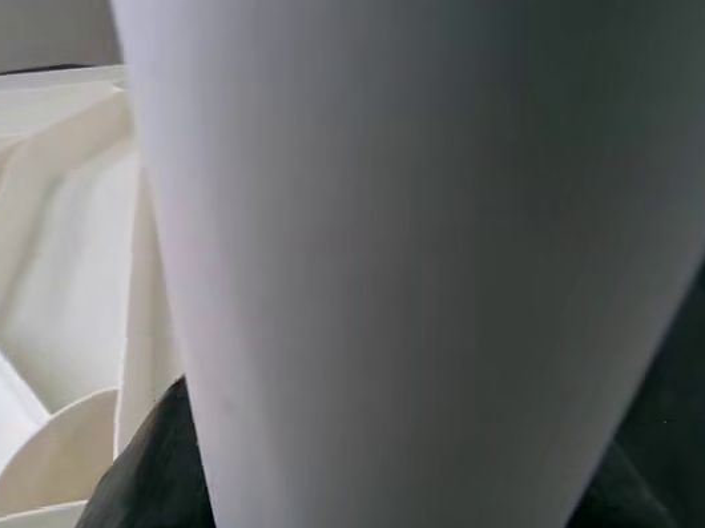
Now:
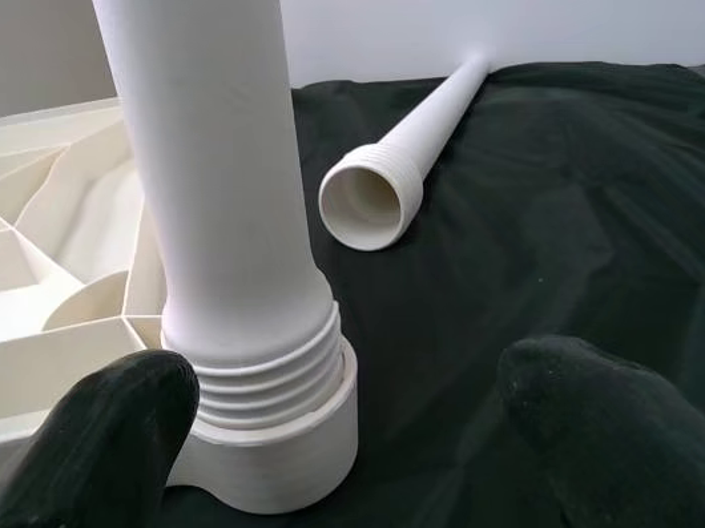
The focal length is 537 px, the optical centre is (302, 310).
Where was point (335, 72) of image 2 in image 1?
hidden
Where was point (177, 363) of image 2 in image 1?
on the gripper
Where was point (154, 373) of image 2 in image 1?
on the gripper
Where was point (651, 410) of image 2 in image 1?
on the gripper
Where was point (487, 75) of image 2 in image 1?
hidden
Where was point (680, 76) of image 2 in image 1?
out of view
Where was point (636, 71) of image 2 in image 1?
out of view
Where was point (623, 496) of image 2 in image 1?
on the gripper
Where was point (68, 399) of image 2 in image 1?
on the gripper
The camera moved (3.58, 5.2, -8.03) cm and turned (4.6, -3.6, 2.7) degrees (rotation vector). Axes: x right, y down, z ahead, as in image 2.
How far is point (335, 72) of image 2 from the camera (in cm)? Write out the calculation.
Match in image 1: hidden, so can't triangulate
Depth by eye ~ 55.0 cm
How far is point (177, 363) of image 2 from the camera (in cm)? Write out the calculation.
Match in image 1: it moves with the camera, so can't triangulate
Depth by eye ~ 9.6 cm
